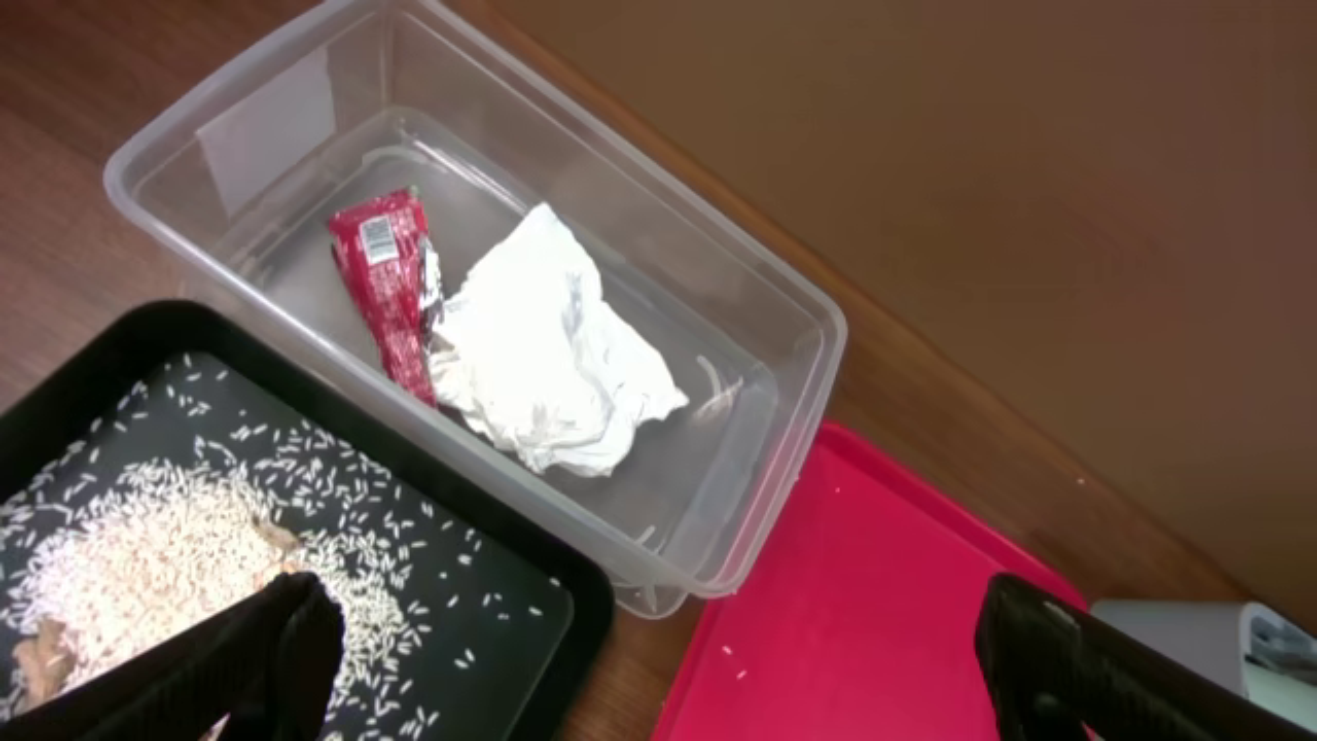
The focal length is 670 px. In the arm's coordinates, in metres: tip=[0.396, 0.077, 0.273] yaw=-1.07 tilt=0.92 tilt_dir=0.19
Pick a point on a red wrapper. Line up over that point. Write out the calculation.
Red wrapper: at (381, 229)
Going straight down, the gripper lands at: (446, 640)
Error right in the picture ~ -0.066 m
Error up in the picture ~ 0.215 m
Picture right, in the arm's axes = (cos(yaw), sin(yaw)) = (cos(-1.07), sin(-1.07)) = (0.480, -0.877)
Picture up, in the arm's axes = (-sin(yaw), cos(yaw)) = (0.877, 0.480)
Move = error right * picture right + error up * picture up = -0.066 * (0.480, -0.877) + 0.215 * (0.877, 0.480) = (0.157, 0.161) m
Goal = tip + move = (0.396, 0.077) + (0.157, 0.161) = (0.553, 0.238) m
Length of the move = sqrt(0.157**2 + 0.161**2) = 0.225 m
Lined up already (within 0.02 m)? 0.225 >= 0.02, so no
